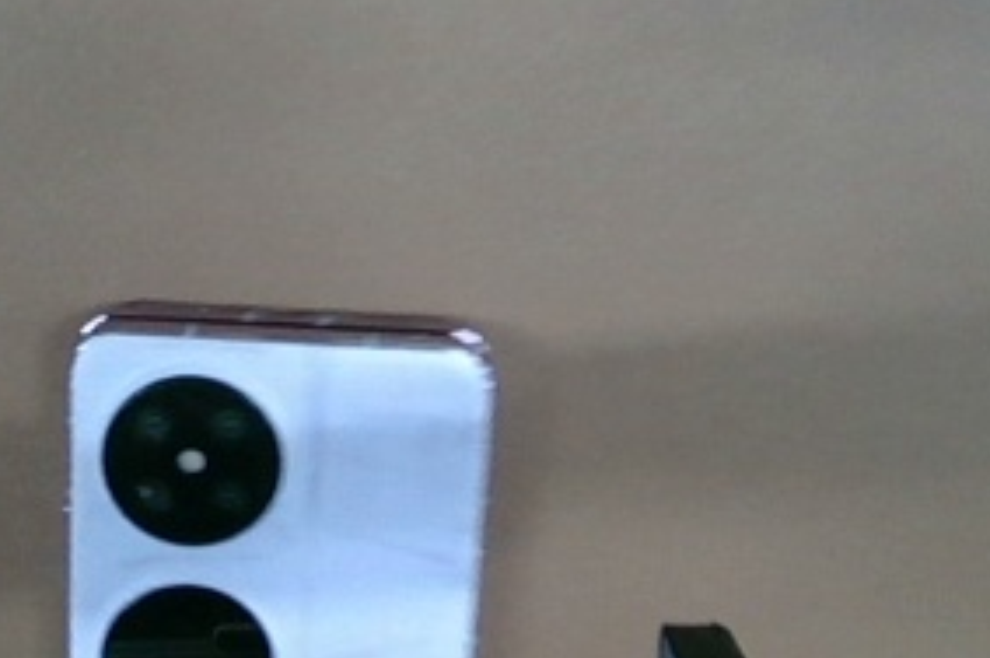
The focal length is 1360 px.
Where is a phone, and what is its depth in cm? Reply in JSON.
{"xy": [278, 467], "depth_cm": 22.9}
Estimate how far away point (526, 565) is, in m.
0.252
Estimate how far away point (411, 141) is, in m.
0.237
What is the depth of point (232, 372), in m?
0.226
